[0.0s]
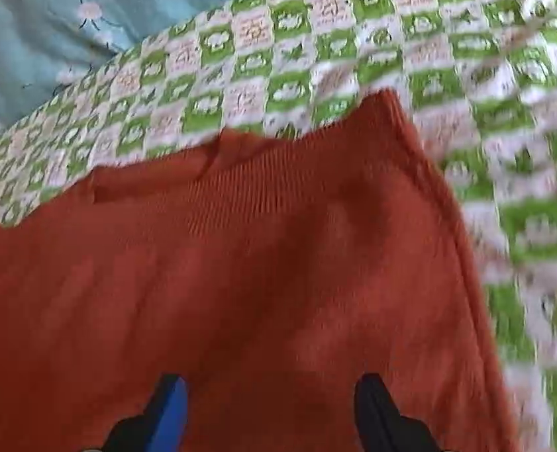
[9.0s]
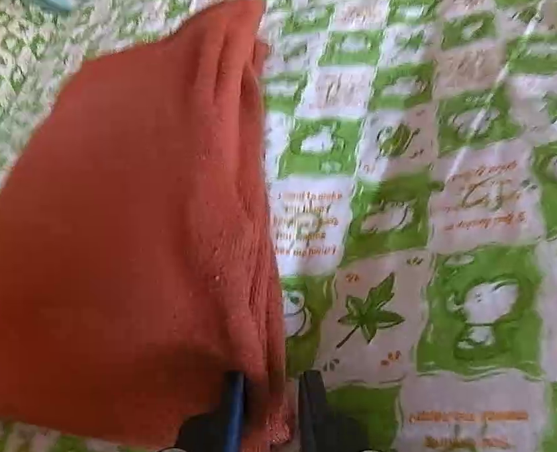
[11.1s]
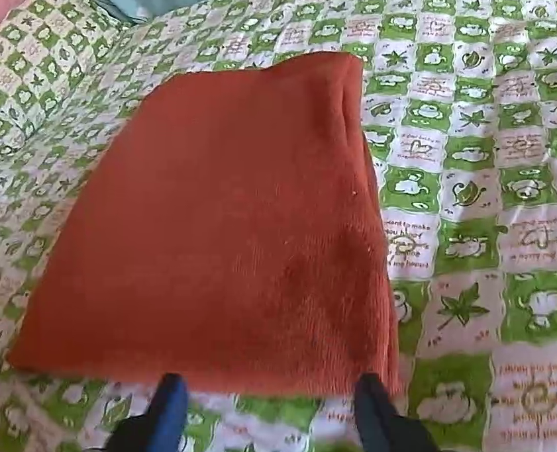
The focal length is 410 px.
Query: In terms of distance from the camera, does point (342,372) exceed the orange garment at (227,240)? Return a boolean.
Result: False
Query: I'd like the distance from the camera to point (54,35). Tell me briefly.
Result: Depth: 597 millimeters.
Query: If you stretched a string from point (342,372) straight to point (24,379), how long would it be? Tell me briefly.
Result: approx 217 millimeters
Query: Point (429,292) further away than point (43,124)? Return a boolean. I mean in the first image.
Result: False
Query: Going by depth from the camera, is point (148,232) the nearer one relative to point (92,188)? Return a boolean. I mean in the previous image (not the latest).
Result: True
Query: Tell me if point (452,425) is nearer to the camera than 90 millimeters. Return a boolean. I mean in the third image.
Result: False
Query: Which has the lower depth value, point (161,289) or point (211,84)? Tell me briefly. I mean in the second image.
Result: Point (161,289) is closest.
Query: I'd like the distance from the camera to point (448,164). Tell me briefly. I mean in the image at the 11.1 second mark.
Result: Roughly 276 millimeters from the viewpoint.
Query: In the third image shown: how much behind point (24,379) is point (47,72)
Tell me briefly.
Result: Just about 377 millimeters.
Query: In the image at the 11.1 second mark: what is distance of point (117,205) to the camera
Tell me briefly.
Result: The depth is 273 millimeters.
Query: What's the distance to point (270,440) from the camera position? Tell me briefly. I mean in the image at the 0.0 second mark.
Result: Looks like 136 millimeters.
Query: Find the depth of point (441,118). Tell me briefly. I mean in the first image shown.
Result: That's 254 millimeters.
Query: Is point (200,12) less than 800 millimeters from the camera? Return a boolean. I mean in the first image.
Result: True
